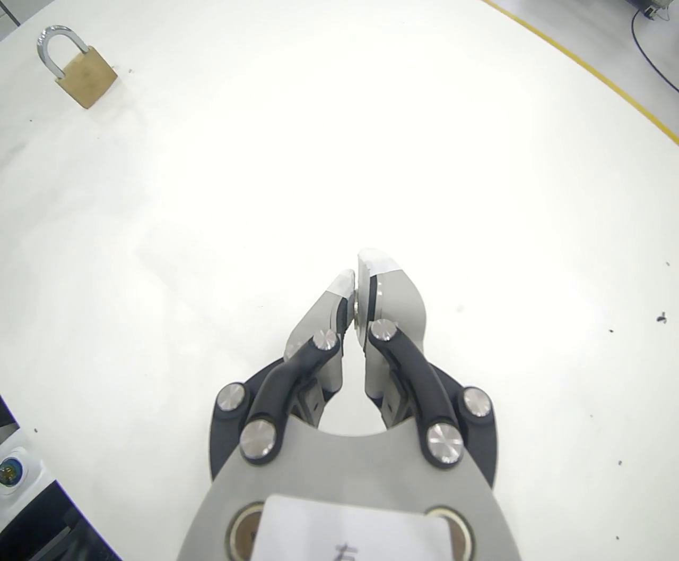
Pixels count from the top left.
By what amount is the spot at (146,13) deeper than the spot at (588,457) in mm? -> Just about 82 millimeters.
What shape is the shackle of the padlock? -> A curved U shape
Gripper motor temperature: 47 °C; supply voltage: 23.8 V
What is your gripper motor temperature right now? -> 47 °C
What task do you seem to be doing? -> Possibly reaching for the padlock
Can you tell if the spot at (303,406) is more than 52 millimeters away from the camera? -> yes
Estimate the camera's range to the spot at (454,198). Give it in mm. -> I'd say 199 millimeters.
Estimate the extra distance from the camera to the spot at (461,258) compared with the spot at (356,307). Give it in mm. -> Estimated 74 millimeters.
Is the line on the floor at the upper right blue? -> No, the line on the floor at the upper right is yellow.
